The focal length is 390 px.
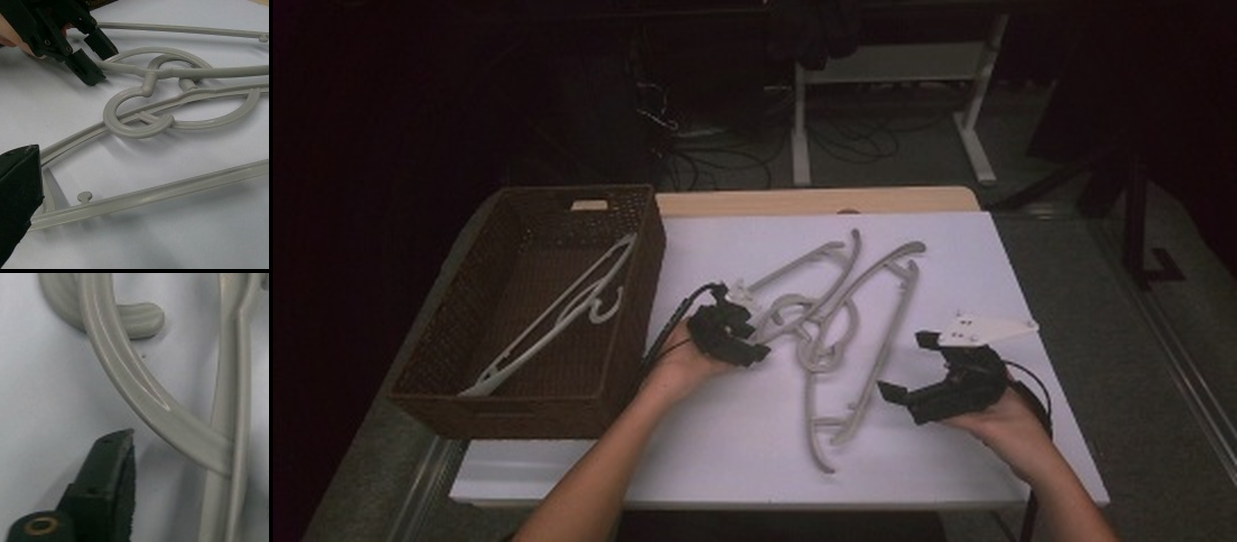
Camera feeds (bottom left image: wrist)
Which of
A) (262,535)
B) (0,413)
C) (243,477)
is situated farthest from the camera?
(0,413)

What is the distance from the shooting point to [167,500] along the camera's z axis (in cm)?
11.2

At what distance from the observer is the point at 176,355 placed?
5.16 inches

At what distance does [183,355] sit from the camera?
0.131 meters

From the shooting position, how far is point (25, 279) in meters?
0.149

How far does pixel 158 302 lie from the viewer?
0.459 feet

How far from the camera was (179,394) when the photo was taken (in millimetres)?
125

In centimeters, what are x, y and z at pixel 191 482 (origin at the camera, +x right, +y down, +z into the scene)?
(1.7, 2.3, 11.3)

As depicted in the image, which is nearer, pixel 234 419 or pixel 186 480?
pixel 234 419

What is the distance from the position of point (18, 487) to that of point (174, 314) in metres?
0.078

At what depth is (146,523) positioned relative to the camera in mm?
110

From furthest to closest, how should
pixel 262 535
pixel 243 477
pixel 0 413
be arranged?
pixel 0 413 > pixel 262 535 > pixel 243 477

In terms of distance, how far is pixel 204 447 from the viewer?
0.092 metres

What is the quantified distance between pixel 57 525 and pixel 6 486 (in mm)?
58

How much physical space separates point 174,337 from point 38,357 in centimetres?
4.7

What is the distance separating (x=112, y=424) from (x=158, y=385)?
0.091 ft

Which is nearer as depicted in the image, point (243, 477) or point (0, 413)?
point (243, 477)

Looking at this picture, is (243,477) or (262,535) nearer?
(243,477)

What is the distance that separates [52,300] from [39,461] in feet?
0.189

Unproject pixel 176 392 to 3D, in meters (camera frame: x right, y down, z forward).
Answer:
(0.014, -0.005, 0.125)

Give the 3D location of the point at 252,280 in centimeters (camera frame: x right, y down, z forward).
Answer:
(3.4, -3.7, 11.2)

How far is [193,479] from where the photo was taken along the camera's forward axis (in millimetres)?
114
